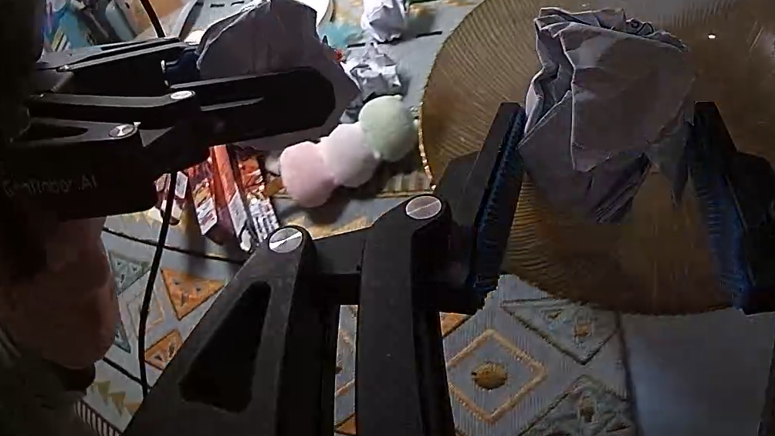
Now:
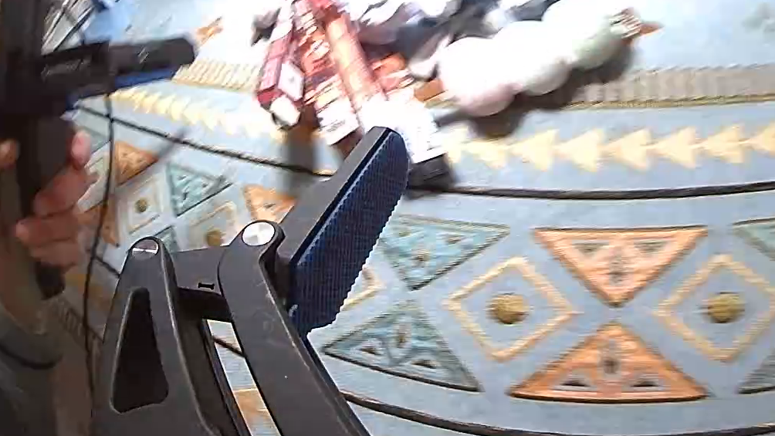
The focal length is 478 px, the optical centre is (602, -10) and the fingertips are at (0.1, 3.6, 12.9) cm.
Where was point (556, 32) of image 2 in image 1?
[365, 130]
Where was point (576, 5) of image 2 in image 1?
[381, 104]
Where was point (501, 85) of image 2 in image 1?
[323, 180]
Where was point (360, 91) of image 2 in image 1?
[227, 188]
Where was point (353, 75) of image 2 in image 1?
[223, 175]
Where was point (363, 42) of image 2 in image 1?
[230, 147]
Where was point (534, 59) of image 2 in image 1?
[347, 156]
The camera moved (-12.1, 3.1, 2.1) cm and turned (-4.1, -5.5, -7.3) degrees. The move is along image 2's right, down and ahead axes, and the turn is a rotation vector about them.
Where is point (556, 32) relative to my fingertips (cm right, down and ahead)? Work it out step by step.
Match in image 1: (365, 130)
Lens distortion: too large to triangulate
Estimated depth: about 29.5 cm
Right of the camera = (x - centre x) * depth / focal length = (556 - 602) * 29.5 / 478 = -2.8 cm
Down from the camera = (y - centre y) * depth / focal length = (32 - (-10)) * 29.5 / 478 = 2.6 cm
Offset = (right, down, depth) - fingertips = (-2.8, 2.6, 29.5) - (0.1, 3.6, 12.9) = (-2.9, -1.0, 16.6) cm
If I closed now, would that point be between the fingertips? no
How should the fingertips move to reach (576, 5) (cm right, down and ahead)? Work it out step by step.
Match in image 1: (381, 104)
Lens distortion: too large to triangulate
Estimated depth: about 31.0 cm
Right of the camera = (x - centre x) * depth / focal length = (576 - 602) * 31.0 / 478 = -1.7 cm
Down from the camera = (y - centre y) * depth / focal length = (5 - (-10)) * 31.0 / 478 = 1.0 cm
Offset = (right, down, depth) - fingertips = (-1.7, 1.0, 31.0) - (0.1, 3.6, 12.9) = (-1.8, -2.6, 18.1) cm
If I closed now, would that point be between the fingertips? no
